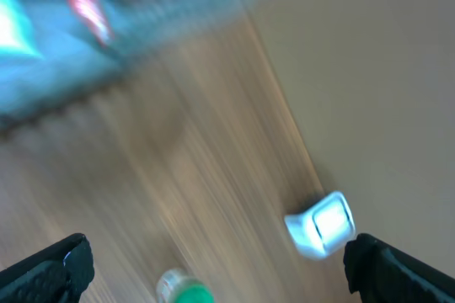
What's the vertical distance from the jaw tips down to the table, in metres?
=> 0.384 m
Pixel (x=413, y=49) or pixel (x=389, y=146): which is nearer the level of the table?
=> pixel (x=389, y=146)
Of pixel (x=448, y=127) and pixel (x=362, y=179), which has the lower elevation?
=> pixel (x=362, y=179)
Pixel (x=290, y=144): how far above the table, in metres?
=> 0.000 m
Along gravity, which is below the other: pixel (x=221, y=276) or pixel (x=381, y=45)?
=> pixel (x=221, y=276)
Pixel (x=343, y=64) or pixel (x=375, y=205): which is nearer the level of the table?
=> pixel (x=375, y=205)
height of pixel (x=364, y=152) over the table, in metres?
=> 0.144 m
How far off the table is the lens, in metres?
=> 0.469 m
